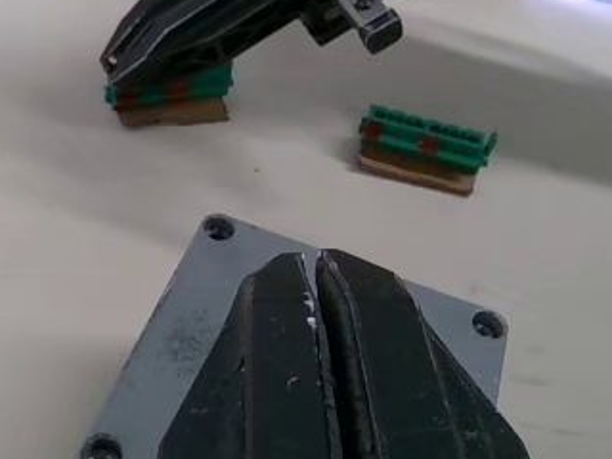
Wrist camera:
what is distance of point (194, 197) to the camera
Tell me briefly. Somewhere near 24.5 centimeters.
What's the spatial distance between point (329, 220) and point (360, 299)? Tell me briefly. About 17.5 centimeters apart.
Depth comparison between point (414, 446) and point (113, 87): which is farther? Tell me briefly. Point (113, 87), I'd say.
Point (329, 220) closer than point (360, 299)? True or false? false
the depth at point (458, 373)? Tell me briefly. Close to 7.1 centimeters.
